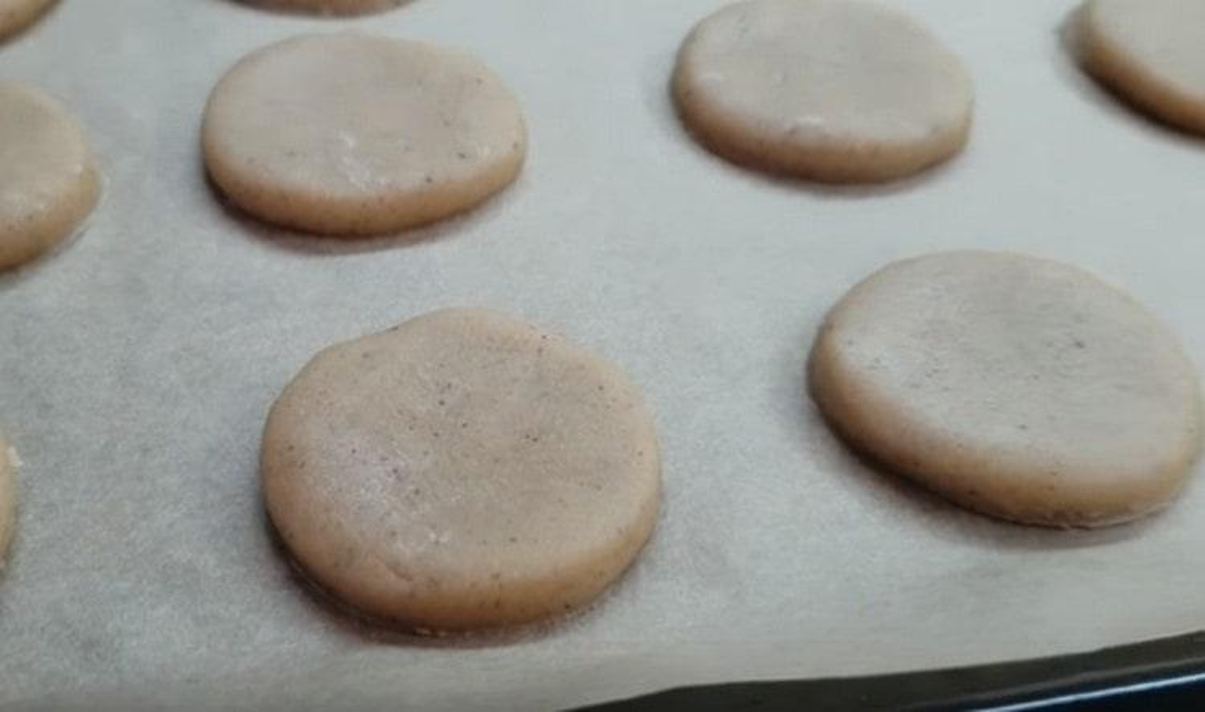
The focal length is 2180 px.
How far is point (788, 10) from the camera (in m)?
0.435
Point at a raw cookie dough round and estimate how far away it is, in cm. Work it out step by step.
Position in the image: (460, 471)
Endpoints: (264, 465), (659, 481)
Apparent size = sqrt((659 - 264)^2 + (481 - 465)^2) = 395 px
True size: about 6.0 cm
Depth = focal length * true size / apparent size = 2180 * 6.0 / 395 = 33.1 cm
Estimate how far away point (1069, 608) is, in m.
0.310
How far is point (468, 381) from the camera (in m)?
0.345
